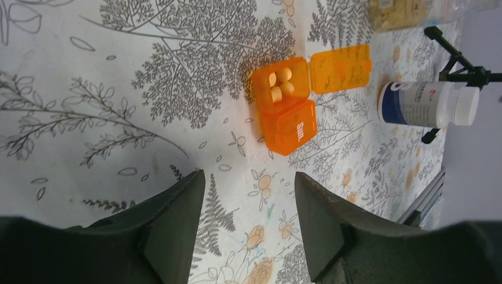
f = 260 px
Is the gripper to the left of the orange box at x=337, y=70 in the image?
A. Yes
B. No
A
Is the gripper to the left of the white bottle at x=419, y=103 in the image?
A. Yes
B. No
A
Is the gripper to the left of the small black tripod at x=478, y=76 in the image?
A. No
B. Yes
B
Along the approach direction, how far is the small black tripod at x=478, y=76 past the fingertips?
A. 25.3 centimeters
B. 14.3 centimeters
C. 44.8 centimeters
A
What is the forward (approach-axis) distance from the jaw tips to the orange box at x=337, y=70?
A. 22.3 centimeters
B. 6.6 centimeters
C. 3.6 centimeters
D. 12.1 centimeters
B
Determine the axial distance between the fingertips and the white bottle at x=419, y=103.
A. 23.9 centimeters
B. 44.7 centimeters
C. 12.8 centimeters
C
